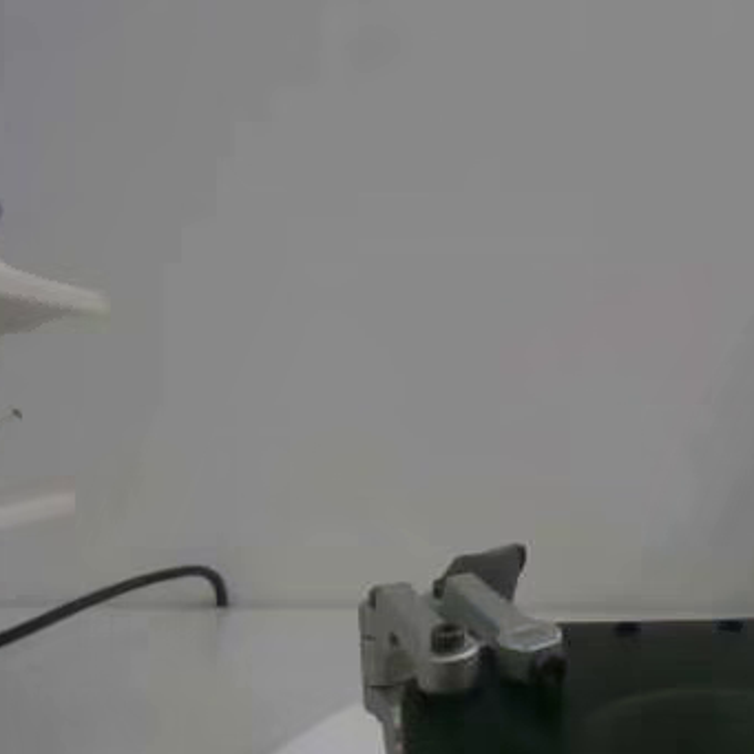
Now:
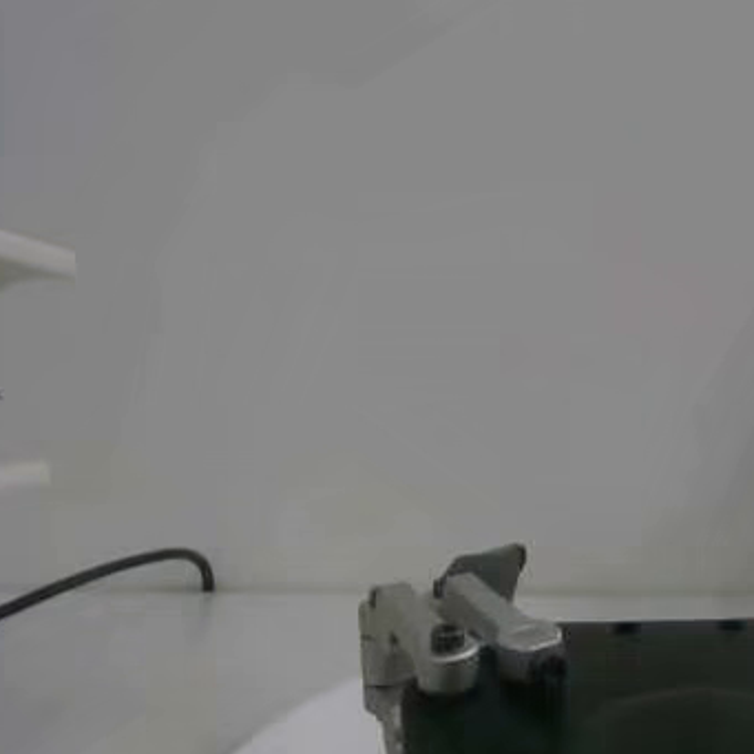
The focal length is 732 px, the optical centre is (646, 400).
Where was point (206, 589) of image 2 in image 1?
[220, 604]
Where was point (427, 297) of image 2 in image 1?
[437, 317]
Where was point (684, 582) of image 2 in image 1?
[691, 598]
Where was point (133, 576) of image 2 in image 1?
[149, 592]
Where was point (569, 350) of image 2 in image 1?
[577, 368]
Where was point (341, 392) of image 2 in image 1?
[353, 411]
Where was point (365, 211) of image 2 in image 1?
[377, 233]
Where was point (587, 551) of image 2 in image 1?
[594, 567]
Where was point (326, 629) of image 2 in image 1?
[337, 646]
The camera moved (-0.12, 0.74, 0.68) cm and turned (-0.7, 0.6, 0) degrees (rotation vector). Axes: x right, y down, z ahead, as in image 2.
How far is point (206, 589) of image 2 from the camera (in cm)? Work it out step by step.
In image 1: (220, 604)
Lens distortion: small
Without the rotation = (220, 604) rotated by (0.7, -0.6, 0) degrees = (211, 596)
Parallax in y = 596 - 589 = 7 px, too small to triangulate
Depth ≈ 53.6 cm
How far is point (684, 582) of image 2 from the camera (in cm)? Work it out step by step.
In image 1: (691, 598)
Lens distortion: small
Without the rotation = (691, 598) rotated by (0.7, -0.6, 0) degrees = (683, 588)
Parallax in y = 588 - 582 = 6 px, too small to triangulate
Depth ≈ 68.4 cm
